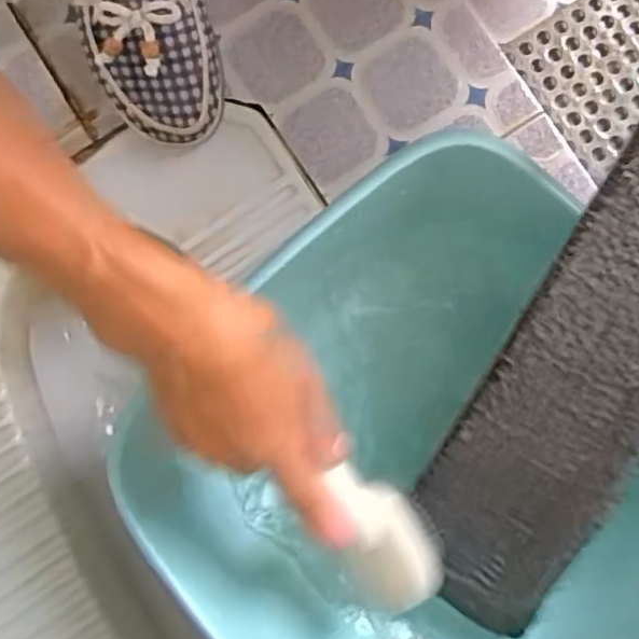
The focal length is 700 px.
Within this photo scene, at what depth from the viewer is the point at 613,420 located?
0.401 meters

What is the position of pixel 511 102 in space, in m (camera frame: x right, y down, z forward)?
(0.147, -0.167, 0.506)

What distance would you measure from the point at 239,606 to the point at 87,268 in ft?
0.805

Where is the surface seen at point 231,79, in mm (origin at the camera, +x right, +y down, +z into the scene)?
(-68, -186, 524)

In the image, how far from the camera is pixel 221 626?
1.490 ft

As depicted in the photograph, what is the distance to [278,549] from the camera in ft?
1.736

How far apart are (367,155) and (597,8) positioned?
29.0 centimetres

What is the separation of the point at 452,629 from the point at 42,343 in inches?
15.98

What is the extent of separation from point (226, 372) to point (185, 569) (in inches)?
6.27

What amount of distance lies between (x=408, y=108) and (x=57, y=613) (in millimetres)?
438

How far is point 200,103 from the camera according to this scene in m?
0.503

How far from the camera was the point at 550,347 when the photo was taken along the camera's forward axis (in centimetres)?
39.3

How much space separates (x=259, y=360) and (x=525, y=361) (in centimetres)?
15.2

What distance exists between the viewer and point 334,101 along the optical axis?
0.521 meters

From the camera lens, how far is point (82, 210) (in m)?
0.319

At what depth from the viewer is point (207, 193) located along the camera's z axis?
0.539 metres

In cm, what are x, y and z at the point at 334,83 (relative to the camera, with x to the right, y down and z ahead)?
(1.1, -18.4, 52.1)

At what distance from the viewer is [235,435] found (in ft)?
1.182
